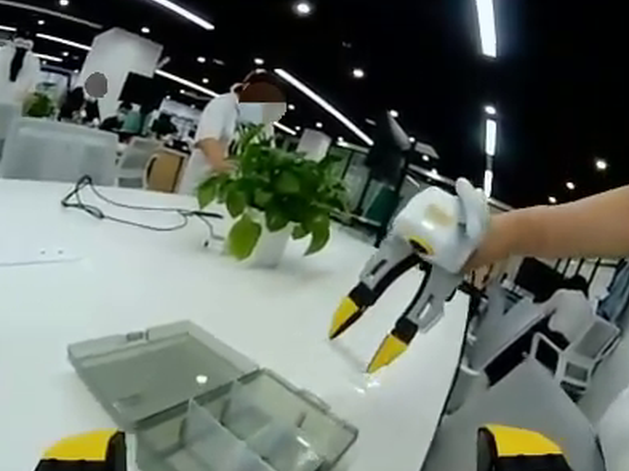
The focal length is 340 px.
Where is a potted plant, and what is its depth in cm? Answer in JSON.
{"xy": [279, 194], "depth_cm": 70.3}
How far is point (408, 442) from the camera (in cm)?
35.9
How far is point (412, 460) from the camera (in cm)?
32.8
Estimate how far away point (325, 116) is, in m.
5.376
